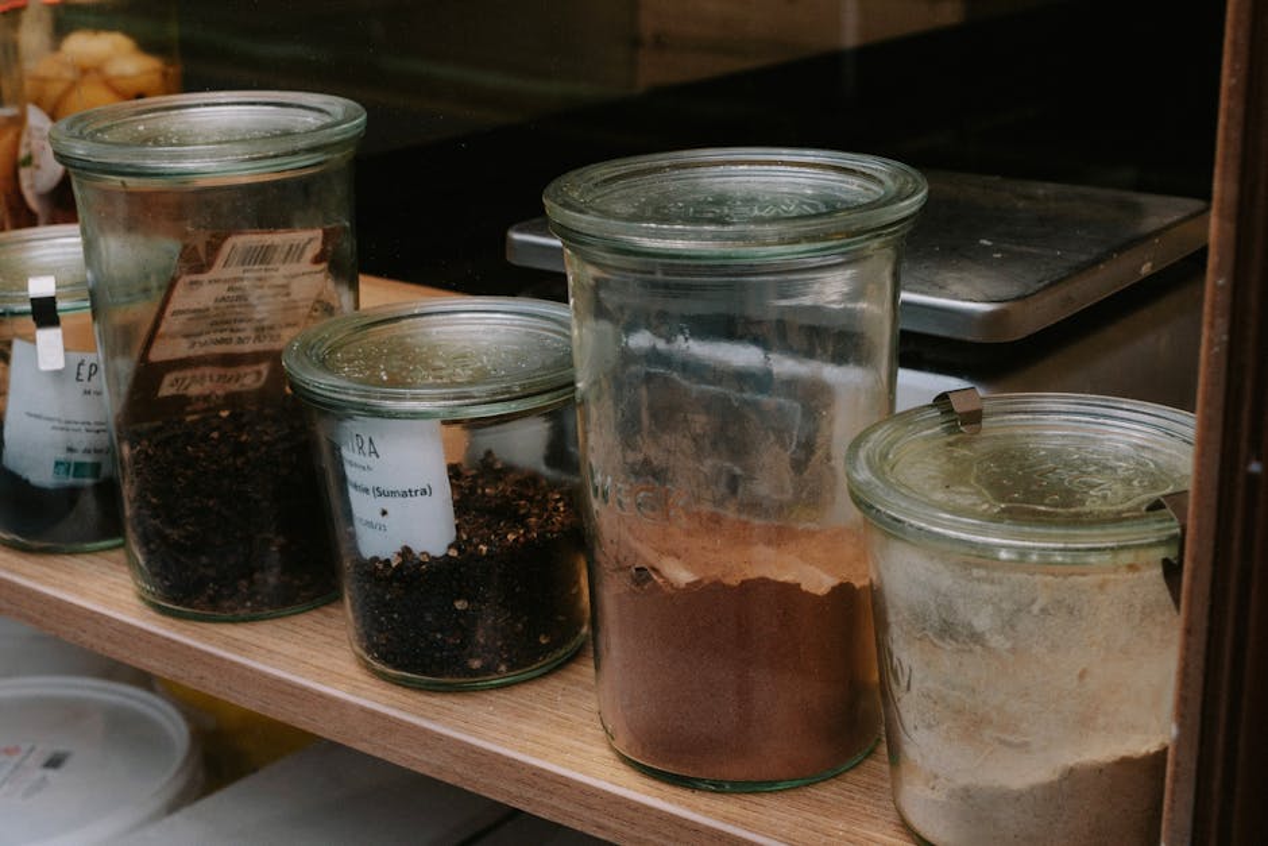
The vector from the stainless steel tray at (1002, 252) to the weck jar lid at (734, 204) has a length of 208 millimetres.
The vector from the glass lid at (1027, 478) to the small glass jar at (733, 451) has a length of 81 millimetres.
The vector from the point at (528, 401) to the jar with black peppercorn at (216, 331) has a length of 125 millimetres.
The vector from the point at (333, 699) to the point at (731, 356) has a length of 198 millimetres.
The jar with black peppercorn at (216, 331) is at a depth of 777 millimetres.
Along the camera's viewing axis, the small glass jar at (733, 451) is 643 millimetres out.
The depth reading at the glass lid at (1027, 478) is 633 millimetres.
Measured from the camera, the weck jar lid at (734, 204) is 672 millimetres away.
